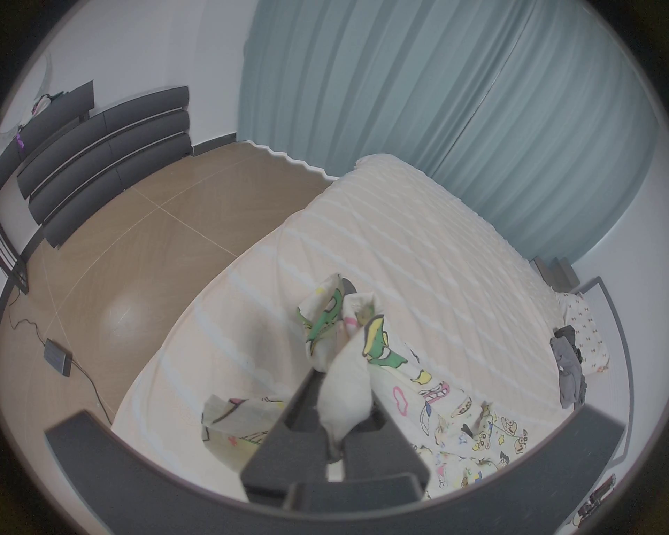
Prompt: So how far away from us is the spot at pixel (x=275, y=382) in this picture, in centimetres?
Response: 18.6 centimetres.

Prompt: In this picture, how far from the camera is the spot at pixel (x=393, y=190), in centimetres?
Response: 60.6 centimetres.

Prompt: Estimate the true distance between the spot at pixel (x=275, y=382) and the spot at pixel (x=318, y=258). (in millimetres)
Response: 205 millimetres.

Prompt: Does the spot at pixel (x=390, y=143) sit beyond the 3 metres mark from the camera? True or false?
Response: False.

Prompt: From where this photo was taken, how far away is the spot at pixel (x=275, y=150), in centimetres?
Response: 136.6 centimetres.

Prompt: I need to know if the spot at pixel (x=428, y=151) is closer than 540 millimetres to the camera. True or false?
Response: False.

